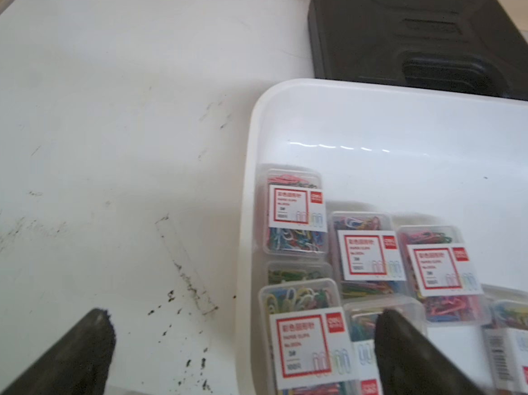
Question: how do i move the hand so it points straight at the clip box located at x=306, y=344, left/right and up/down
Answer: 3.5 cm right; 8.4 cm down

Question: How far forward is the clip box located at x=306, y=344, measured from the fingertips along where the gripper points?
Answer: 4.8 cm

